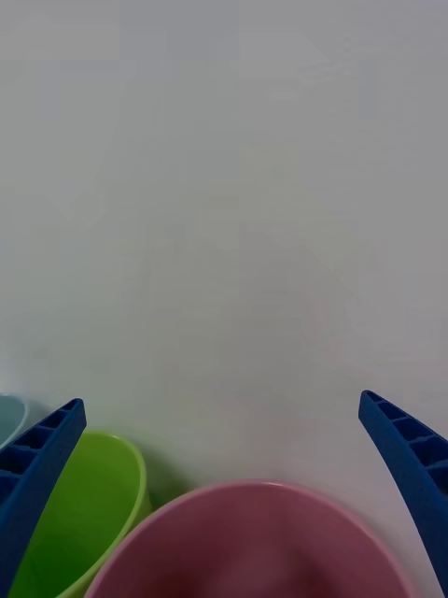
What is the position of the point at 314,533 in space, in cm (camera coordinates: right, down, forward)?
(5.8, 14.3, 22.5)

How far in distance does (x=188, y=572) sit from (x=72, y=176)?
286mm

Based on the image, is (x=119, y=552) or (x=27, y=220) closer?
(x=119, y=552)

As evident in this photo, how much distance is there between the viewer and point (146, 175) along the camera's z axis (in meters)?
0.230

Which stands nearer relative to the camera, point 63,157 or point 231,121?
point 231,121

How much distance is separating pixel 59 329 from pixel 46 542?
192mm

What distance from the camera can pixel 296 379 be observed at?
22.4cm

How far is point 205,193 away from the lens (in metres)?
0.212

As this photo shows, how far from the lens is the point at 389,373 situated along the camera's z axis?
0.629 ft

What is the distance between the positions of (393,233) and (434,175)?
0.029 m

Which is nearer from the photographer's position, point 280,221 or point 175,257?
point 280,221

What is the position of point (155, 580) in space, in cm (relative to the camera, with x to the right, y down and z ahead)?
(-4.1, 17.5, 22.7)

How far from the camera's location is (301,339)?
212mm

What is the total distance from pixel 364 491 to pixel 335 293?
0.426ft

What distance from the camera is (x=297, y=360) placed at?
0.718 ft

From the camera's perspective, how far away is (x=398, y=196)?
0.163 meters

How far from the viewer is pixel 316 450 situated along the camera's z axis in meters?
0.234
